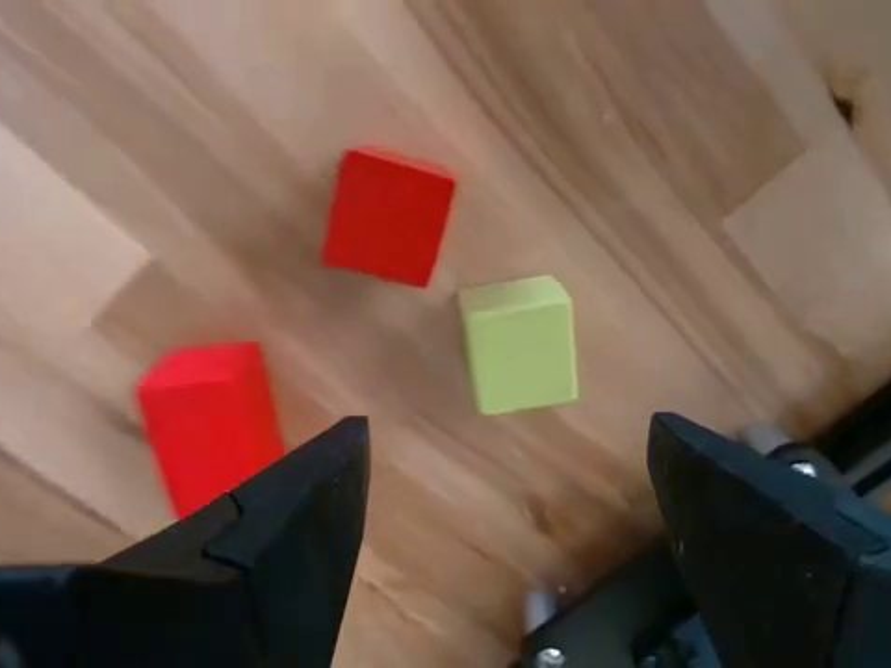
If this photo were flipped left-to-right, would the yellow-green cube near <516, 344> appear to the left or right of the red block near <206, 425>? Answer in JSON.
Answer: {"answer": "left"}
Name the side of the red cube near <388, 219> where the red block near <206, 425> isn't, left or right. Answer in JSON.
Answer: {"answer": "right"}
